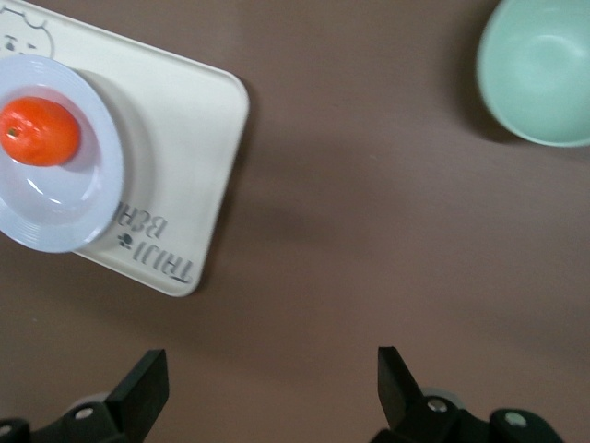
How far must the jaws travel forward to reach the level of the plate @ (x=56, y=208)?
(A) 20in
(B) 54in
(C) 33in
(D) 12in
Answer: D
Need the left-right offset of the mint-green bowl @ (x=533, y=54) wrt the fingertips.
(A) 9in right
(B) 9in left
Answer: A
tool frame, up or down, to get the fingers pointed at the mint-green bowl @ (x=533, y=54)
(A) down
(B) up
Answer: B
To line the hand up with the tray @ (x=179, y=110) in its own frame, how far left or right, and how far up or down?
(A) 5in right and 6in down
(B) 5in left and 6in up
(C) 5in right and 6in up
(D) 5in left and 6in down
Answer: B
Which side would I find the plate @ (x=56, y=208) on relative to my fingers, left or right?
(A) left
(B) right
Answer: A
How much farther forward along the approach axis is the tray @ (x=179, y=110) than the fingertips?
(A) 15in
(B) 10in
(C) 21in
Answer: B
